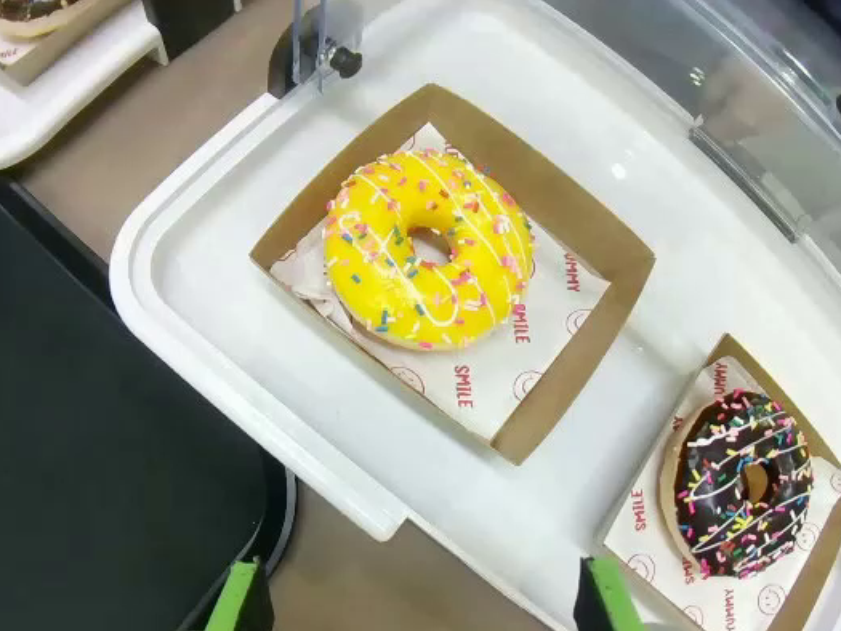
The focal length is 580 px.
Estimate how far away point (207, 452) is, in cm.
24.5
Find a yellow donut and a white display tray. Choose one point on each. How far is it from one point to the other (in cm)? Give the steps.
Yellow donut: pixel (420, 305), depth ≈ 23.1 cm
White display tray: pixel (353, 433), depth ≈ 24.6 cm
Gap across the image ≈ 6.0 cm
Depth gap = 24.6 − 23.1 = 1.5 cm
Total distance = √(gap across the image² + depth gap²) = √(6.0² + 1.5²) = 6.2 cm
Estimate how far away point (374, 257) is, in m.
0.229
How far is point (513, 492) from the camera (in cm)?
25.4
